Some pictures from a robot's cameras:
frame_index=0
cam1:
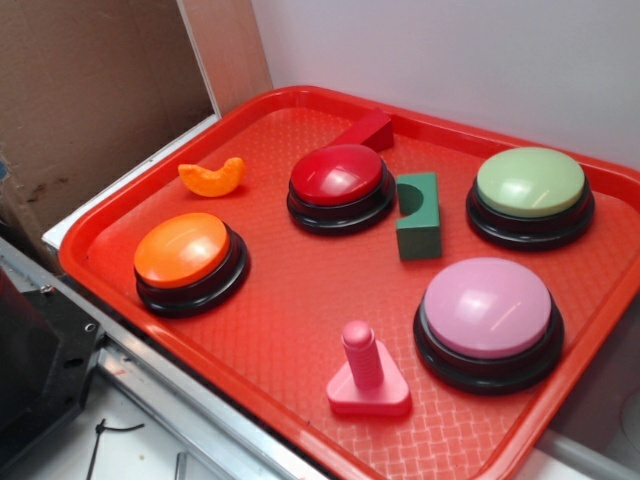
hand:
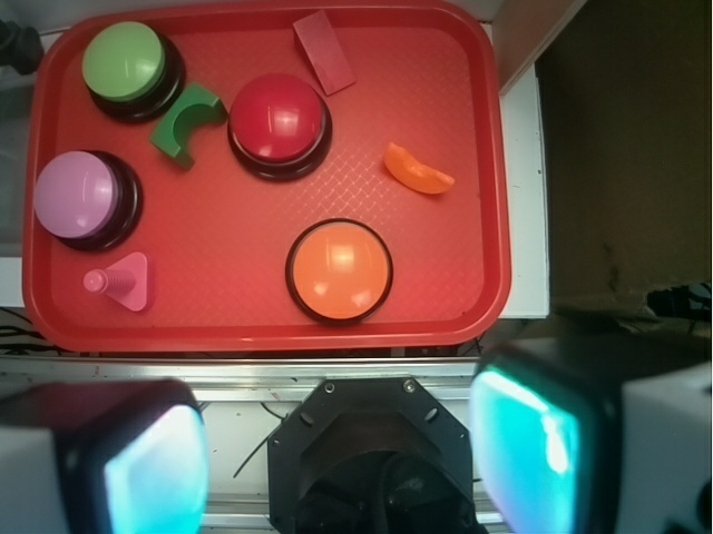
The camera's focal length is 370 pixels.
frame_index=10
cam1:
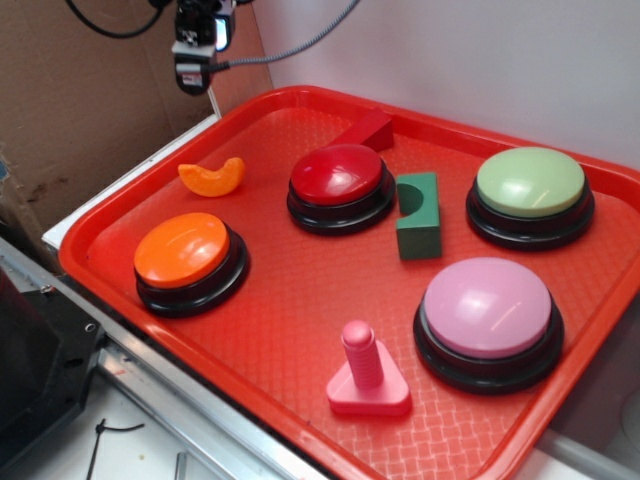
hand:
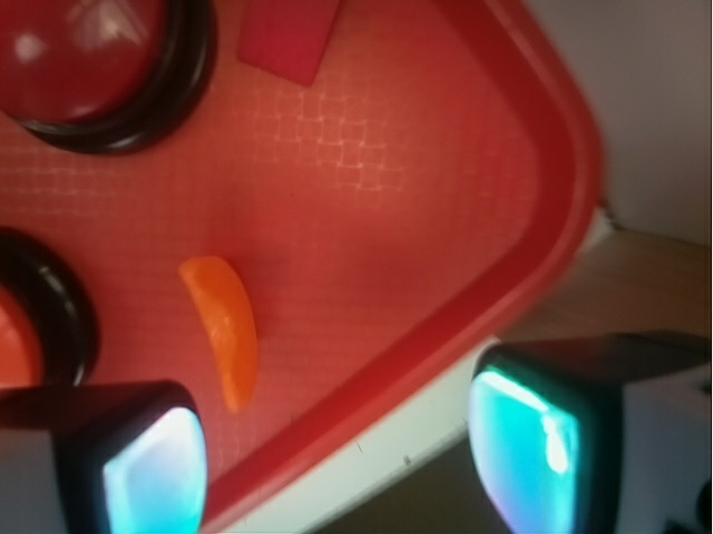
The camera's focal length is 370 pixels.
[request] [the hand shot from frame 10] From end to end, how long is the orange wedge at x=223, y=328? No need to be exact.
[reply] 2 in
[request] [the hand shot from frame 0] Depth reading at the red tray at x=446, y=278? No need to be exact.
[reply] 12 in
